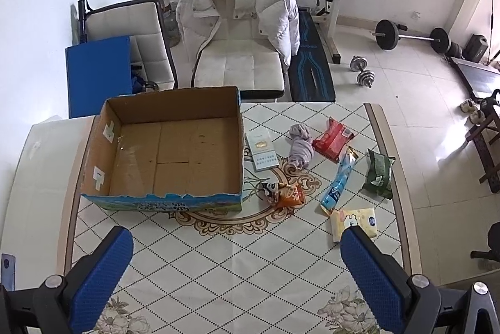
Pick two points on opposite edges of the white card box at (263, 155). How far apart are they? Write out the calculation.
Real size ≈ 9.6 cm
Edges: (257, 132), (267, 169)
Size in pixels = √((267 - 257)² + (169 - 132)²) = 38 px
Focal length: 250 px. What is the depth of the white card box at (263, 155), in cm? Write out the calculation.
Depth = focal length · real size / size in pixels = 250 · 9.6 / 38 = 63.2 cm
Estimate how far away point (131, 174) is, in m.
0.579
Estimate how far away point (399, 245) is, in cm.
47.3
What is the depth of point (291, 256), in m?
0.485
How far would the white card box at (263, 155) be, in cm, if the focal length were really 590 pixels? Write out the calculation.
Depth = focal length · real size / size in pixels = 590 · 9.6 / 38 = 149.1 cm
